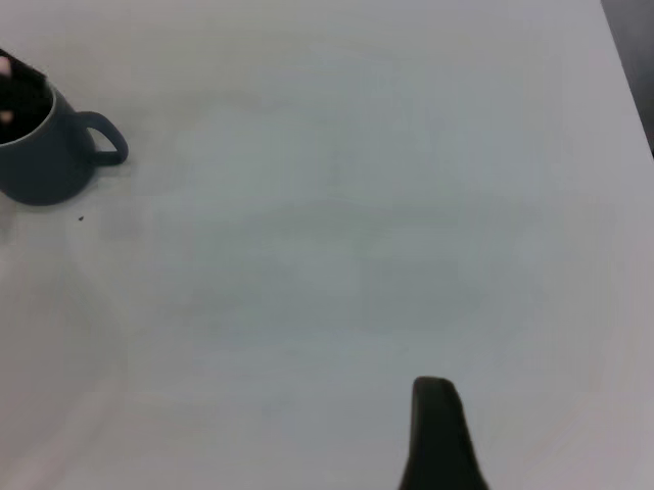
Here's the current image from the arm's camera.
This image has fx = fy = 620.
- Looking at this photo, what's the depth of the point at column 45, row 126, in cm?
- 50cm
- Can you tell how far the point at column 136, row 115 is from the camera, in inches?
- 24in
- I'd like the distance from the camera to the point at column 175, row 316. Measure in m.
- 0.51m
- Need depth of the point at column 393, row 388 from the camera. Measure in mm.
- 479mm
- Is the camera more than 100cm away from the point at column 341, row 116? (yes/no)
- No
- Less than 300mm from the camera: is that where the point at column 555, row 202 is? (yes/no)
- No
